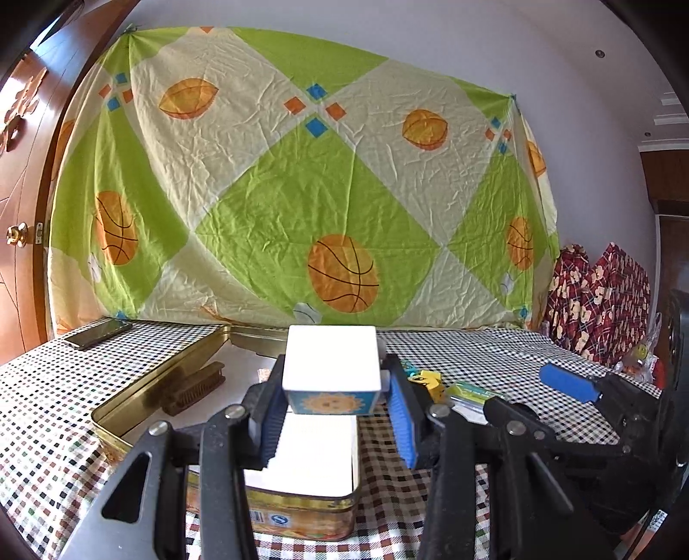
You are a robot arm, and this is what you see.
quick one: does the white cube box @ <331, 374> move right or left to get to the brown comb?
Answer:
left
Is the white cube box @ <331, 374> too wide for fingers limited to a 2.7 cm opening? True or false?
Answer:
true
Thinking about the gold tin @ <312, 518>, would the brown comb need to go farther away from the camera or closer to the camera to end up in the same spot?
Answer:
closer
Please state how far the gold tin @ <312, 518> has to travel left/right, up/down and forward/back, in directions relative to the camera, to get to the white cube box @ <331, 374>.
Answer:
right by 1.1 cm, up by 9.0 cm, back by 0.5 cm
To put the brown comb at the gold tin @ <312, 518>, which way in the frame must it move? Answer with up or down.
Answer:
down
